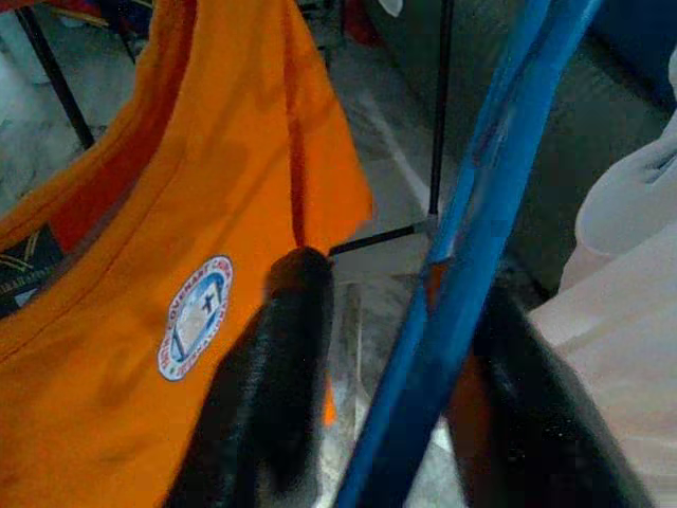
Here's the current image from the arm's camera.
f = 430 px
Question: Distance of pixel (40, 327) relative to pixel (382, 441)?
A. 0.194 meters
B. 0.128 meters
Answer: B

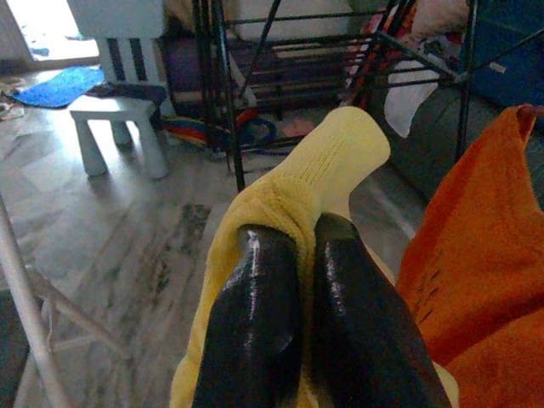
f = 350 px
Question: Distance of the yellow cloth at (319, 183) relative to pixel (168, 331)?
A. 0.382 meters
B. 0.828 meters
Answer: B

